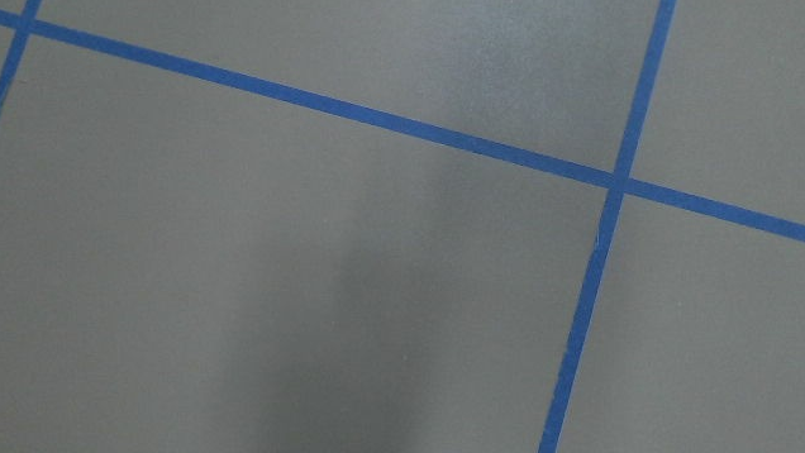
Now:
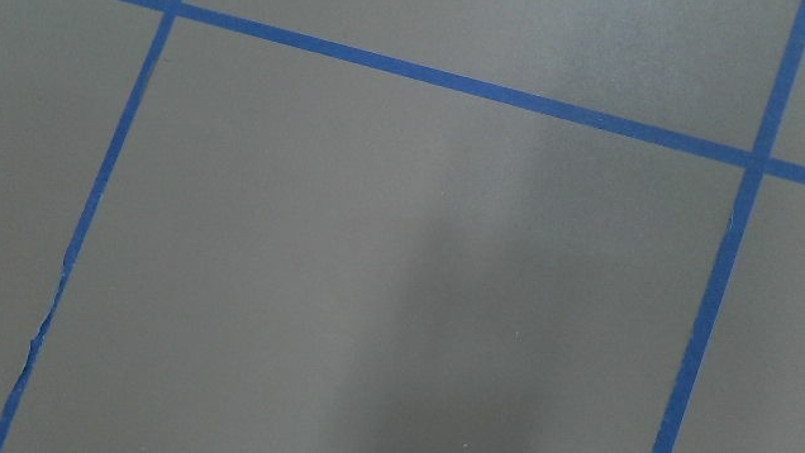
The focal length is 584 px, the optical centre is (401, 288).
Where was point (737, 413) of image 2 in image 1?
[608, 420]
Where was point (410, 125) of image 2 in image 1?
[288, 151]
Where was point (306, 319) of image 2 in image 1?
[190, 354]
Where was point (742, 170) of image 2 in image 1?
[605, 190]
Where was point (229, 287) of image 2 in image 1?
[105, 325]
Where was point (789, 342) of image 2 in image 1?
[651, 350]
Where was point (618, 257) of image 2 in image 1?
[496, 277]
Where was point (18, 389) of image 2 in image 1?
out of view
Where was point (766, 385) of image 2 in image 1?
[633, 392]
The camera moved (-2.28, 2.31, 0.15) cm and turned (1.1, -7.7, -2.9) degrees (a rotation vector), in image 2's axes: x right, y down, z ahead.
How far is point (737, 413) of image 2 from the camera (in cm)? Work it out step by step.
In image 1: (608, 420)
Lens distortion: small
With the camera's turn undone = (608, 420) rotated by (-1.1, 7.7, 2.9) degrees = (695, 453)
Shift in x = 695 - 737 = -42 px
Pixels from centre = 695 - 401 = 294 px
Depth = (focal length * move right - pixels from centre * move ahead) / shift = (584 * (-2.28) - 294 * 0.15) / (-42) = (-1331.52 - 44.1) / (-42) = -1375.62 / (-42) = 32.8 cm
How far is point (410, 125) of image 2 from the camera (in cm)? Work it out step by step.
In image 1: (288, 151)
Lens distortion: small
With the camera's turn undone = (288, 151) rotated by (-1.1, 7.7, 2.9) degrees = (375, 161)
Shift in y = 161 - 125 = 36 px
Pixels from centre = 161 - 288 = -127 px
Depth = (focal length * move down - pixels from centre * move ahead) / shift = (584 * 2.31 - (-127) * 0.15) / 36 = (1349.04 - (-19.05)) / 36 = 1368.09 / 36 = 38.0 cm
